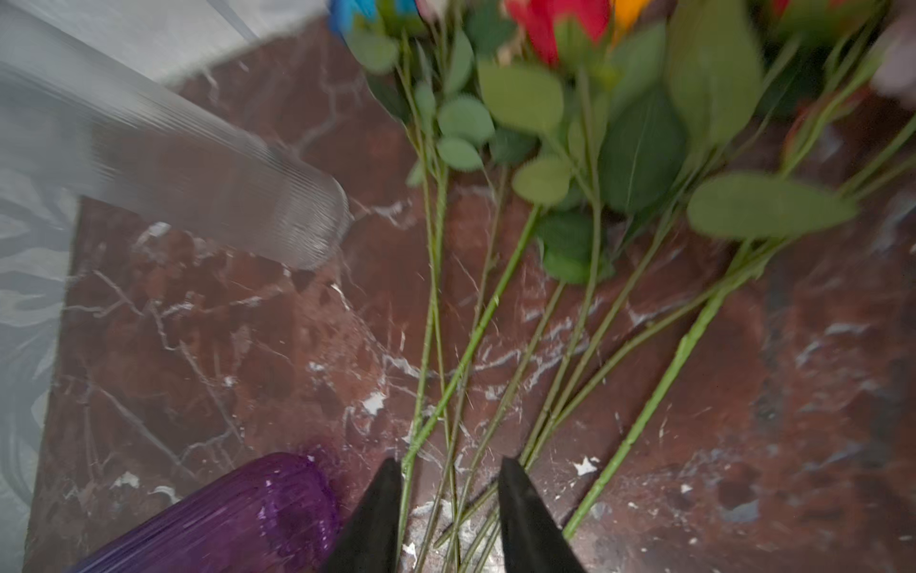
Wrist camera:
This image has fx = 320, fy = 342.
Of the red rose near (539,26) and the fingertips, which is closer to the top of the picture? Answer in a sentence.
The red rose near (539,26) is nearer the top of the picture than the fingertips.

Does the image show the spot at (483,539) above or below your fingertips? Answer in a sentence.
The spot at (483,539) appears below the fingertips in the image.

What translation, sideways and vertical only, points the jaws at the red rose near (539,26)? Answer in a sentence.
Adjust 0.055 meters to the right and 0.129 meters up.

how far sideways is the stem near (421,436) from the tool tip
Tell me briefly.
Close to 0.015 meters to the left.

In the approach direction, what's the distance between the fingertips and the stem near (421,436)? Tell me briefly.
Around 0.099 meters forward.

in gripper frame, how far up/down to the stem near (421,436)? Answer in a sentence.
The up/down offset of the stem near (421,436) from the tool axis, in the gripper's own frame, is 0.104 meters down.

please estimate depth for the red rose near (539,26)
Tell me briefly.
0.179 meters.

